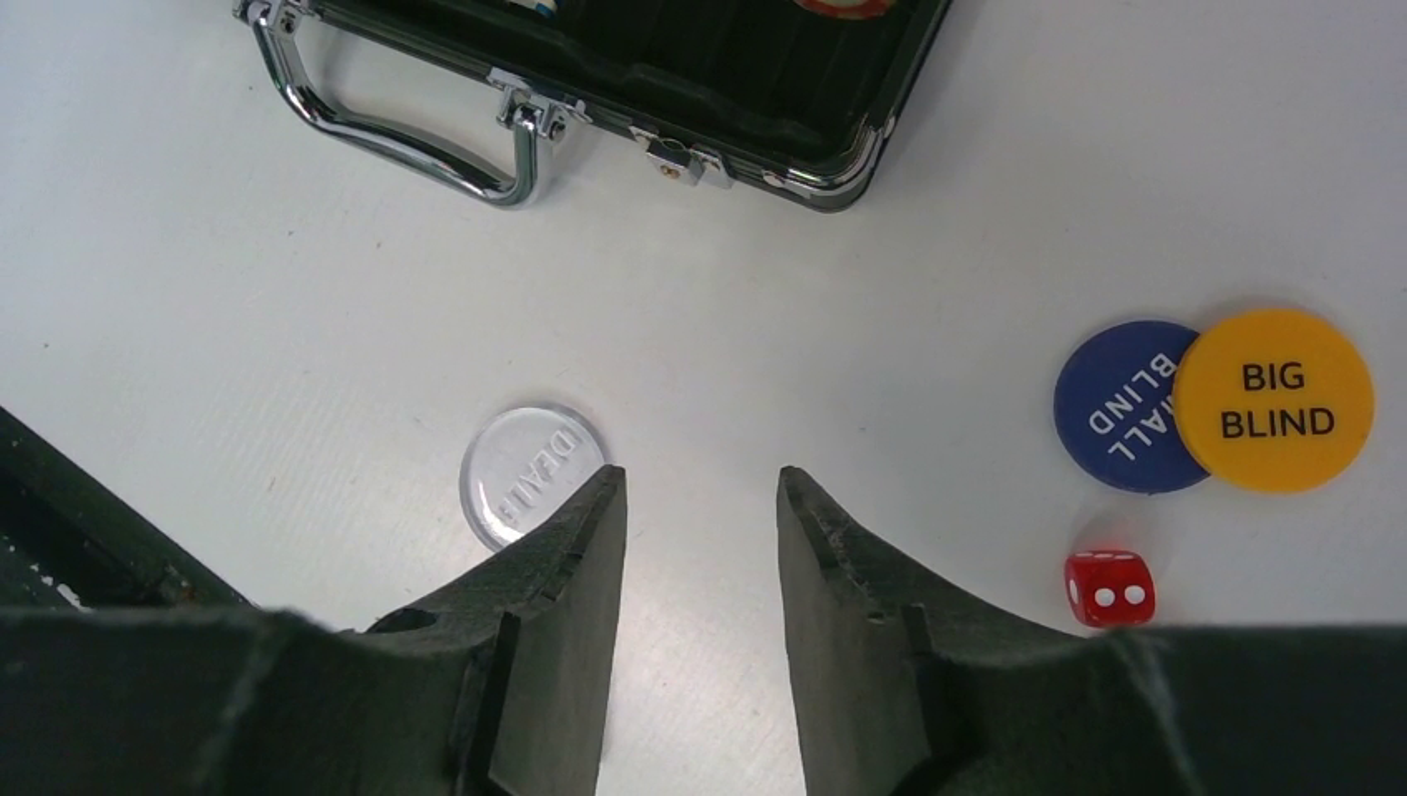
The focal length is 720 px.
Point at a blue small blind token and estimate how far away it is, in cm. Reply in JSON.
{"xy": [1132, 407], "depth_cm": 19.5}
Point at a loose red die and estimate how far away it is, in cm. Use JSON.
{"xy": [1110, 587], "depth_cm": 18.5}
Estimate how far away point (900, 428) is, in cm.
21.2
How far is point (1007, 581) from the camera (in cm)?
20.4
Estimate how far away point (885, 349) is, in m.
0.21
